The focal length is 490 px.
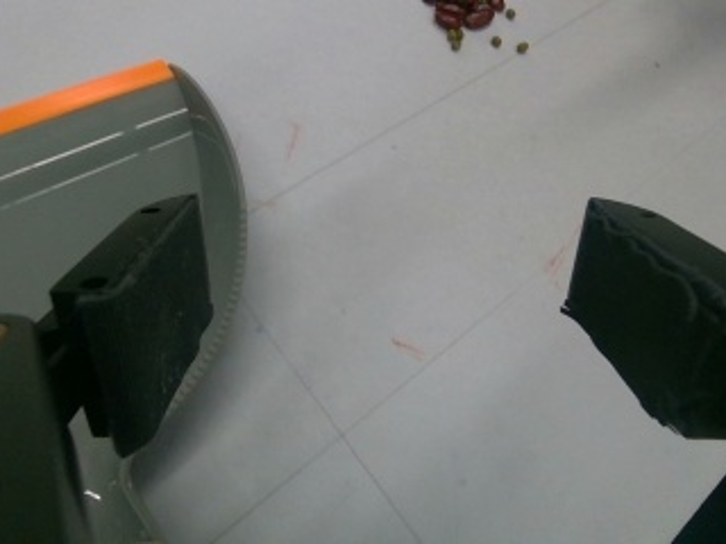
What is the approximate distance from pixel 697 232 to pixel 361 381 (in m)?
0.178

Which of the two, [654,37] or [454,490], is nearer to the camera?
[454,490]

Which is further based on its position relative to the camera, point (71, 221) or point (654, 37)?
point (654, 37)

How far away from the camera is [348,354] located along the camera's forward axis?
188 millimetres

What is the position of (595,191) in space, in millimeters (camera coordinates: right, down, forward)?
(109, -38, 232)

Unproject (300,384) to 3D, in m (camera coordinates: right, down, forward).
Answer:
(-0.023, 0.041, 0.181)

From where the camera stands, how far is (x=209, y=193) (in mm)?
198

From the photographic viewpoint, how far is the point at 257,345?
183 millimetres

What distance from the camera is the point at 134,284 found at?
74 mm

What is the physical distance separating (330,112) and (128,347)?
0.173 meters

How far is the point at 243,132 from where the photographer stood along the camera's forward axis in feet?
0.696

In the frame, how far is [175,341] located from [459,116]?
0.611 ft

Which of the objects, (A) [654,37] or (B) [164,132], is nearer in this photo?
(B) [164,132]

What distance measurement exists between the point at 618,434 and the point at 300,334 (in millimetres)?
131

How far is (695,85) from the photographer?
0.266 metres

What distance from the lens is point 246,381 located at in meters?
0.178

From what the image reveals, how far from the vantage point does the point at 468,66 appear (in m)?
0.244
